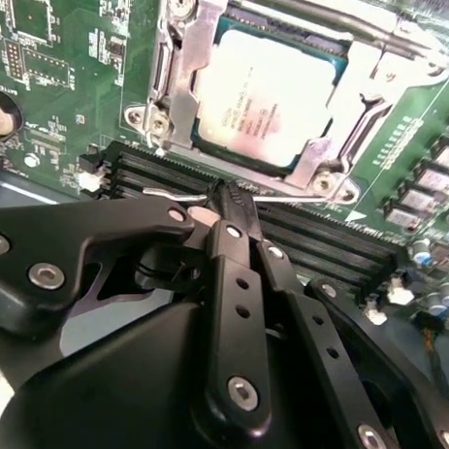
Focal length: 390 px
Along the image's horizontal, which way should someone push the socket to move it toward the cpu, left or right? right
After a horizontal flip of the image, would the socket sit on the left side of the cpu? no
